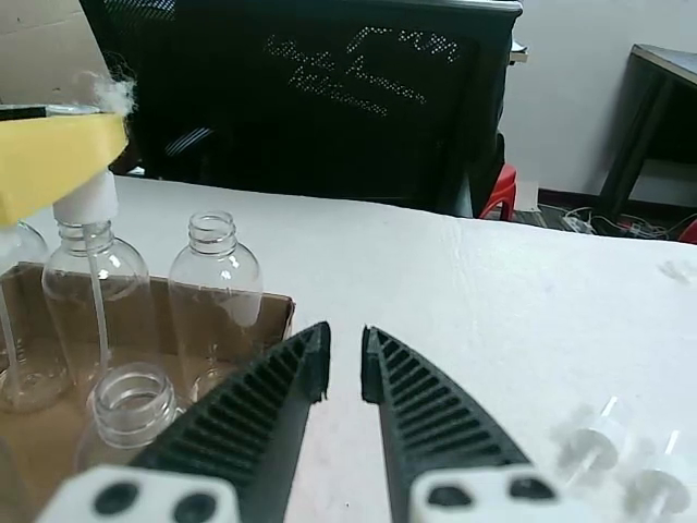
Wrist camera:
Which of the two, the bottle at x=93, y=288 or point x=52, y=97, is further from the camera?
point x=52, y=97

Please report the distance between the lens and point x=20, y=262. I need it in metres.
0.213

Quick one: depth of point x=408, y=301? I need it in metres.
0.366

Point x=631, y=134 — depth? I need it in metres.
2.254

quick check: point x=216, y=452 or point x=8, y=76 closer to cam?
point x=216, y=452

